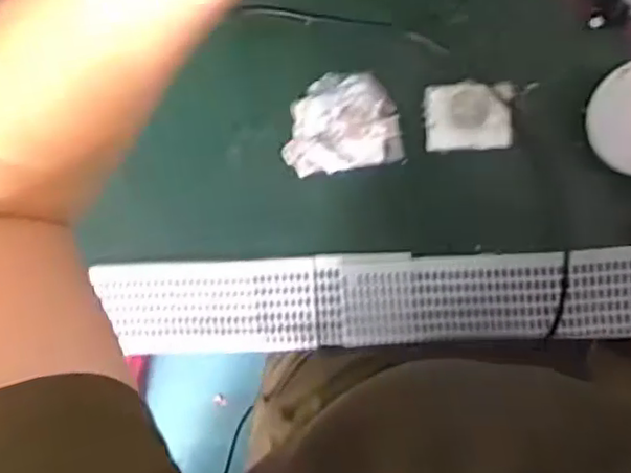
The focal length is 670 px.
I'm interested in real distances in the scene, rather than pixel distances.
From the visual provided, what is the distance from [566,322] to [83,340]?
0.270 m

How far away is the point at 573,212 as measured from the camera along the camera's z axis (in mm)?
399

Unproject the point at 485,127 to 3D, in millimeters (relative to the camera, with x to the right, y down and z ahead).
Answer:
(97, -62, 385)

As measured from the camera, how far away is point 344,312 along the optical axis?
16.03 inches

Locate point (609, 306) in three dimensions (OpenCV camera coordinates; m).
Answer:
(0.169, 0.040, 0.387)

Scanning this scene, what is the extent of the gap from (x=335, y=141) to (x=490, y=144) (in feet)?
0.291

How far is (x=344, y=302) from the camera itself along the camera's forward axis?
1.335ft

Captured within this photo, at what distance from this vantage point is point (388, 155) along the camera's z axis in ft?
1.292

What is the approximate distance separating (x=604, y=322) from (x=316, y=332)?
0.547 ft

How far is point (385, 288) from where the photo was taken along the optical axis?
403 mm

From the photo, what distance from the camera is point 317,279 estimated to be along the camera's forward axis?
40.8 centimetres

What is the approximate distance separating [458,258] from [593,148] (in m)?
0.096

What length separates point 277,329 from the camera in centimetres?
40.7

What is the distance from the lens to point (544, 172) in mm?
395

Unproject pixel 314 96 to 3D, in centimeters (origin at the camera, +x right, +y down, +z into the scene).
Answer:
(-0.1, -8.1, 39.3)

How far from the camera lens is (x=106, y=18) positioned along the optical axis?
224 mm

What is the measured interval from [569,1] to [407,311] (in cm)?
19.5

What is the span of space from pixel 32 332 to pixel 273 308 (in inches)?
7.43
